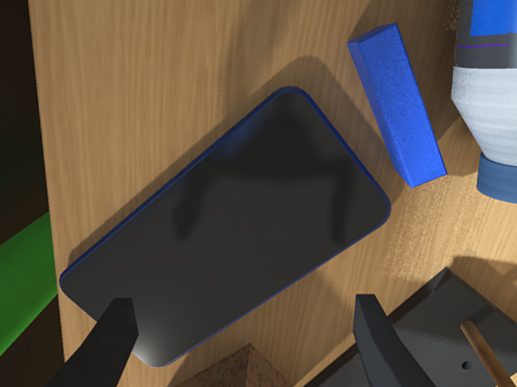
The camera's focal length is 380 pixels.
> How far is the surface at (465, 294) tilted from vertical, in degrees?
90
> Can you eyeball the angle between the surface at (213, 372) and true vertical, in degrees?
0
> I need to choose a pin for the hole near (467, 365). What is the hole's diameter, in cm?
0.6
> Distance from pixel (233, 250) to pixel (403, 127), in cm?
9.3
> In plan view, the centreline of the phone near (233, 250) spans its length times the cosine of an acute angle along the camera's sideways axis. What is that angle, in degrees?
40
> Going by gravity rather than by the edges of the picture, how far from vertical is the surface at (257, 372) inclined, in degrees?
0
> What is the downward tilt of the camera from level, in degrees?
68
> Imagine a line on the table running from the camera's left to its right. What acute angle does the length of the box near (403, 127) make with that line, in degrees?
64
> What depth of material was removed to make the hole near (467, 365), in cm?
0.4
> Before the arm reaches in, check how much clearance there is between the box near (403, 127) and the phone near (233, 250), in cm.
0.9
